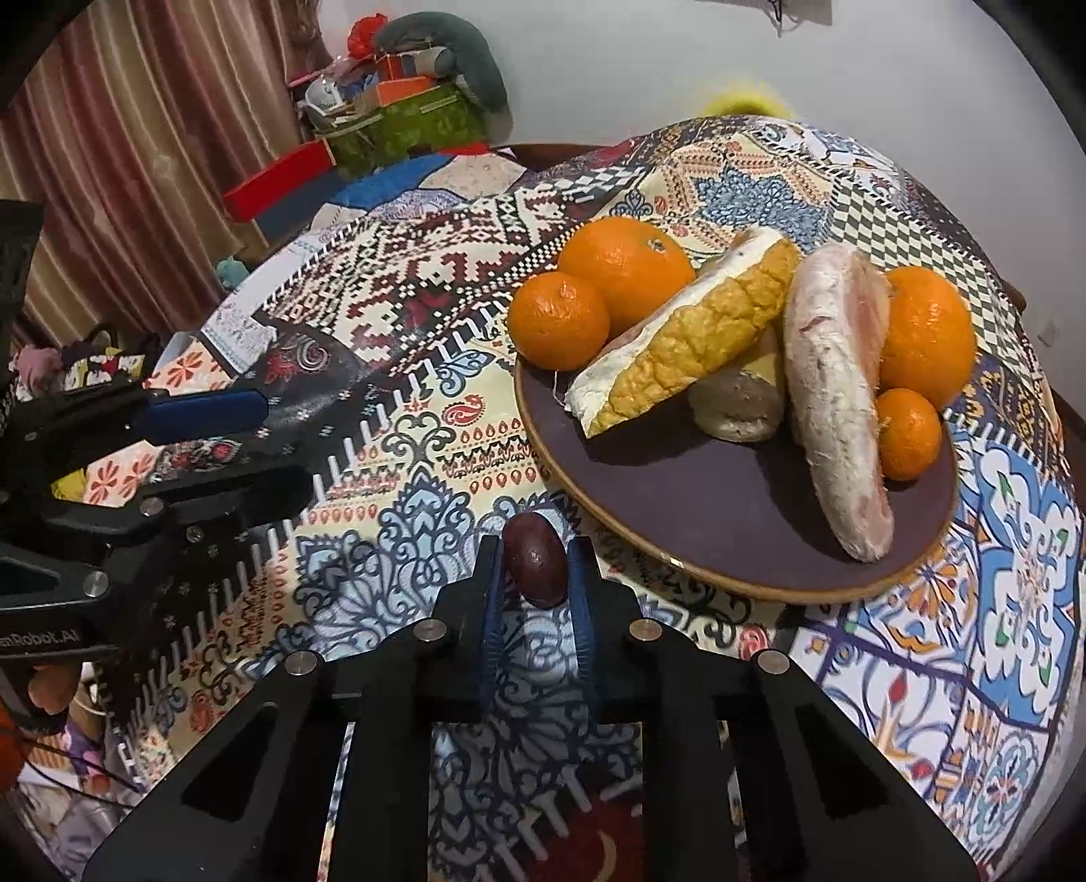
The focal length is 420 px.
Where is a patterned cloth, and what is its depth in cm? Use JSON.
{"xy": [421, 434], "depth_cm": 16.7}
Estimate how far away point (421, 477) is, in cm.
15.8
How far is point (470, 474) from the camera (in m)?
0.155
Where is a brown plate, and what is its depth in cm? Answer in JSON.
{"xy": [713, 502], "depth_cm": 12.7}
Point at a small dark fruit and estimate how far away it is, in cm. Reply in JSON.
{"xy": [533, 559], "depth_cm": 11.5}
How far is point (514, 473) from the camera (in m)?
0.152
